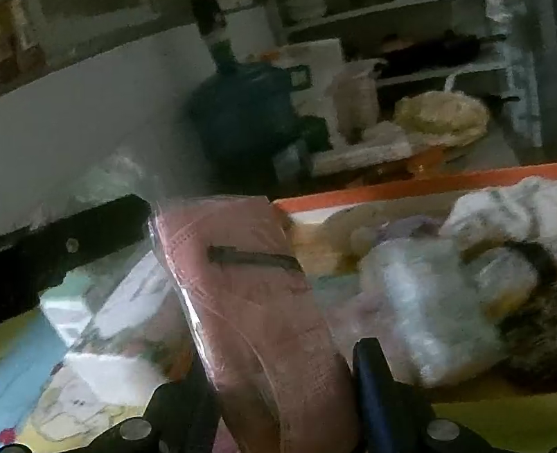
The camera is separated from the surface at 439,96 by 116cm.
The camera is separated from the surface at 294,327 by 10cm.
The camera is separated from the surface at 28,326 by 43cm.
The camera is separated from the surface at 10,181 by 57cm.
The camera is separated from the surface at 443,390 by 20cm.
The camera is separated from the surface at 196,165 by 109cm.
